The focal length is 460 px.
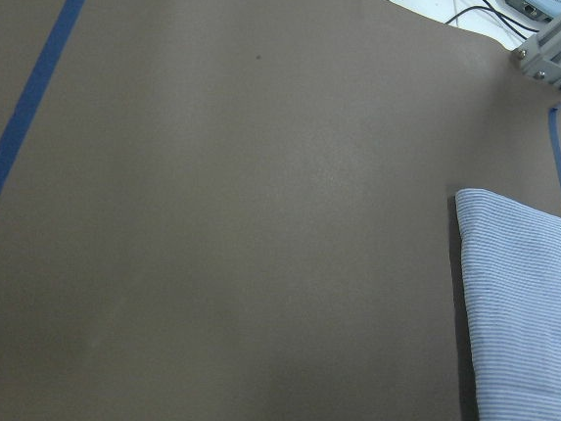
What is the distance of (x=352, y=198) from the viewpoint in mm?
294

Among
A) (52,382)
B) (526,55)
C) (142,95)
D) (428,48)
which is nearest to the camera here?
(52,382)

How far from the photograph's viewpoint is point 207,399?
0.215 meters

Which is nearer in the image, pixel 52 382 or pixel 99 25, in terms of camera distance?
pixel 52 382

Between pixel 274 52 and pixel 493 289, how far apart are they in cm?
22.1

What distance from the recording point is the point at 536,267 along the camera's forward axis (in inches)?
12.81

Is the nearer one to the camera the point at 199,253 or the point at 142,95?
the point at 199,253

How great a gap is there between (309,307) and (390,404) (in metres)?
0.067

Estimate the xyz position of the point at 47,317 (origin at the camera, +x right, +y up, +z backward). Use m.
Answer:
(-0.104, -0.048, -0.206)

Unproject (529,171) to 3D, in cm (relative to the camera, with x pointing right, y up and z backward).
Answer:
(20.3, 3.2, -36.8)

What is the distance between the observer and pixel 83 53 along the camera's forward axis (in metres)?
0.267

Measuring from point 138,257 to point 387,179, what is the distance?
17.1cm

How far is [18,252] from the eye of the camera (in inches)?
8.35

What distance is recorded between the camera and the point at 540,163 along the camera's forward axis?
378mm

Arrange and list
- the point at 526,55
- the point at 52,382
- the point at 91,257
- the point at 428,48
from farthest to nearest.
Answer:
the point at 526,55 > the point at 428,48 > the point at 91,257 > the point at 52,382

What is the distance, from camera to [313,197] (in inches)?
11.15

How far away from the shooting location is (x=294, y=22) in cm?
34.2

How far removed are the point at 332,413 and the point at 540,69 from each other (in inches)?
14.18

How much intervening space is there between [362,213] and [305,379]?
109mm

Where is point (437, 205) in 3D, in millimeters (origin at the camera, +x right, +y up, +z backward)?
(110, 4, -318)

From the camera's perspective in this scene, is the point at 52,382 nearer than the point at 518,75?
Yes

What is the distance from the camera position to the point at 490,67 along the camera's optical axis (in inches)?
16.06

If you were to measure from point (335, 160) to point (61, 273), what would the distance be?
17.5cm
